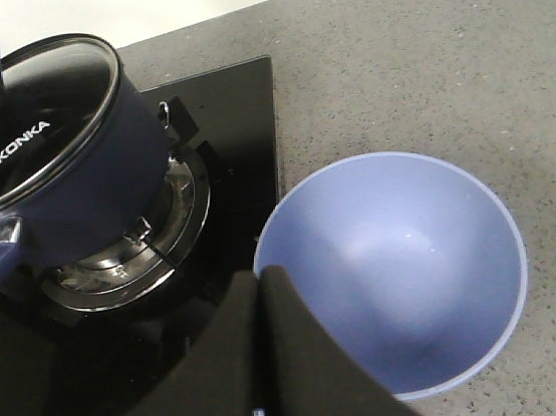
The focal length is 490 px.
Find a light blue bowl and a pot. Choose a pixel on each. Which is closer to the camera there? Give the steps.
Light blue bowl: pixel (398, 248), depth ≈ 34.5 cm
Pot: pixel (52, 172), depth ≈ 29.8 cm
Depths: 29.8 < 34.5
Closer: pot
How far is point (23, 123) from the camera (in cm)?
32.5
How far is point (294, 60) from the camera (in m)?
0.512
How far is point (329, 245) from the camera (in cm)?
35.2
